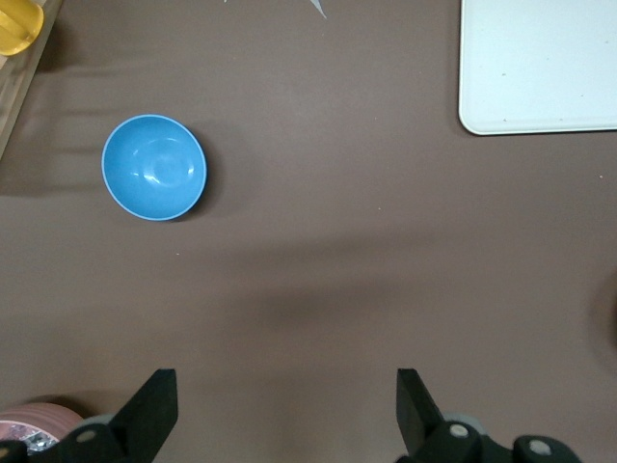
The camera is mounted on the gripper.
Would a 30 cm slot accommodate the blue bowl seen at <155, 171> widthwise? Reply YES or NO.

YES

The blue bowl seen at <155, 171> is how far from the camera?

About 0.516 m from the camera.

